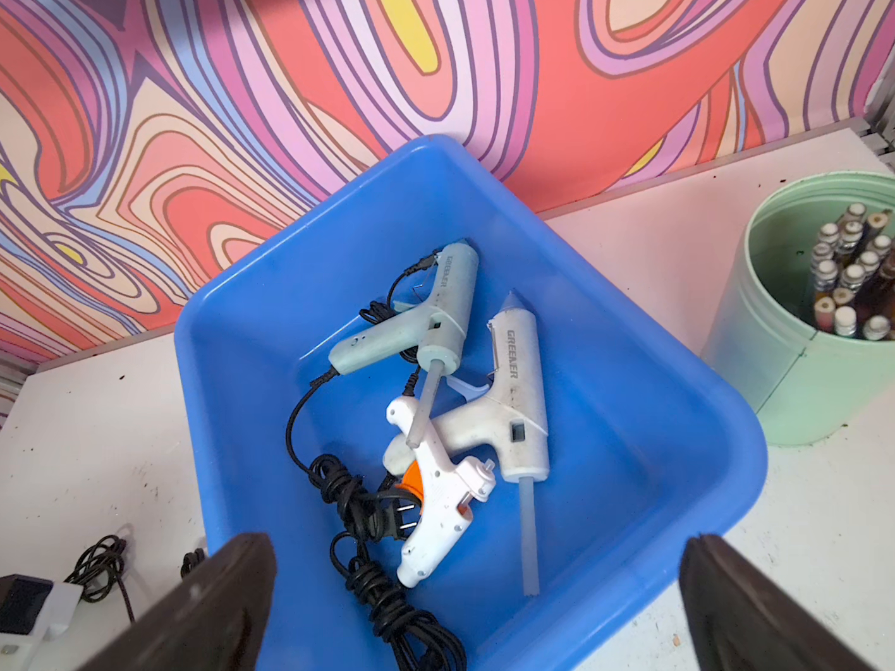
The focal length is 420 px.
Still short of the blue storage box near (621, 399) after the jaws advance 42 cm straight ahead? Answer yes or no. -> No
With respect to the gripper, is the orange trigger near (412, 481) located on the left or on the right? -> Left
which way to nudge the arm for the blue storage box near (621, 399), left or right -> Right
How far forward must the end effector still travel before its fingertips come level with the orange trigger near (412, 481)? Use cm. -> 19.5 cm
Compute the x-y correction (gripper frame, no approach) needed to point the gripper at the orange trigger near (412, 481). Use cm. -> 6.2 cm to the left and 18.1 cm down
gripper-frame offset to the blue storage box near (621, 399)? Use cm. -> 10.7 cm to the right, 11.9 cm down and 21.5 cm forward
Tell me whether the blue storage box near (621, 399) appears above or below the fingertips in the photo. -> Above
